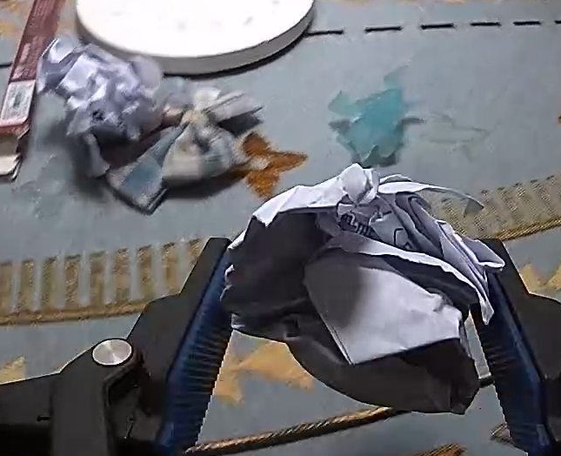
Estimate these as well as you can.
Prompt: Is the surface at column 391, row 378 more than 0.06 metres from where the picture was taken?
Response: yes

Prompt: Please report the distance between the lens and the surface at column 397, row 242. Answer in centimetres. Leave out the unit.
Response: 9.8

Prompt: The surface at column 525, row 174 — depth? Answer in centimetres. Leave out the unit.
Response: 25.3

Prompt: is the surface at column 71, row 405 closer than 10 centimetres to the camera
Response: yes

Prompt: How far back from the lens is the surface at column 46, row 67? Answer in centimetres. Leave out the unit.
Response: 22.2

